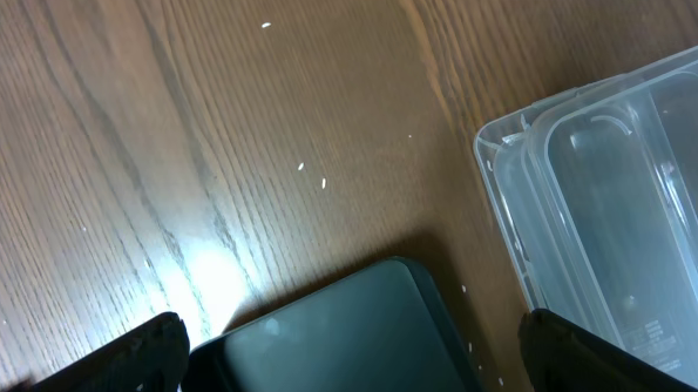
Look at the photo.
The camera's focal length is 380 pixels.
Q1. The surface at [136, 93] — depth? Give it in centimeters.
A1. About 29 centimeters from the camera.

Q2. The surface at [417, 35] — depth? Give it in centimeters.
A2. It's about 29 centimeters away.

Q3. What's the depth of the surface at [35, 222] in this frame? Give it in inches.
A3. I'd say 12 inches.

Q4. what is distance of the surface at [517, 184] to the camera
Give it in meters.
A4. Maybe 0.29 meters.

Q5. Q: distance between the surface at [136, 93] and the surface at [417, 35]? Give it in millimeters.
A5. Straight line: 221 millimeters.

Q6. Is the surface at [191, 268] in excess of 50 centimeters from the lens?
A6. no

